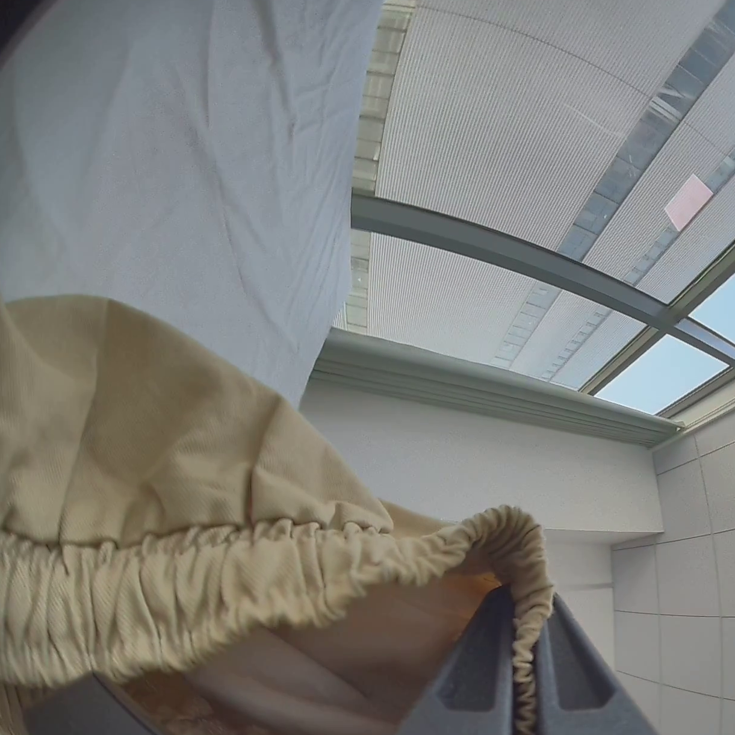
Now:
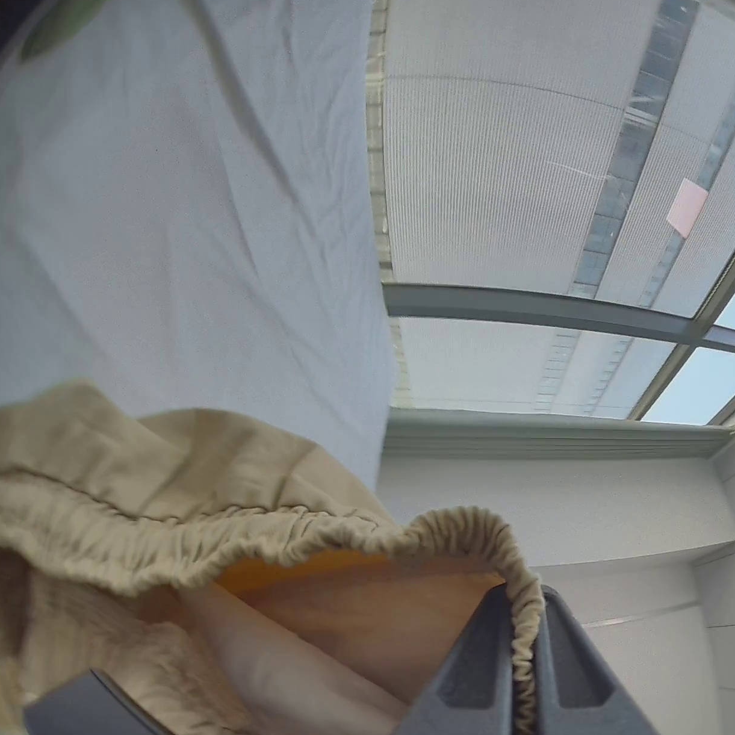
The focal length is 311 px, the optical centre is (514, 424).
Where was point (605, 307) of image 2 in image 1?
[590, 273]
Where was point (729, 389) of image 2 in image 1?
[686, 385]
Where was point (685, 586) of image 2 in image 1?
[601, 567]
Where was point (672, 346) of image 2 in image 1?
[642, 327]
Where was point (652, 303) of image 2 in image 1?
[636, 282]
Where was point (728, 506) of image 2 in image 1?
[658, 498]
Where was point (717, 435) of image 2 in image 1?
[663, 427]
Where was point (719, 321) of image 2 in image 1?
[693, 314]
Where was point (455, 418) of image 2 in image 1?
[402, 354]
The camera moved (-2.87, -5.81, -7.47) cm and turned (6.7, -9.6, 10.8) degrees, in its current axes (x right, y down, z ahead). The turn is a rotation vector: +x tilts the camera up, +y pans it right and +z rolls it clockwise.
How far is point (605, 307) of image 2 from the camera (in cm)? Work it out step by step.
Match in image 1: (590, 273)
Lens distortion: too large to triangulate
Estimated depth ~ 146.0 cm
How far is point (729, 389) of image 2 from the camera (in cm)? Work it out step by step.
Match in image 1: (686, 385)
Lens distortion: too large to triangulate
Estimated depth ~ 198.8 cm
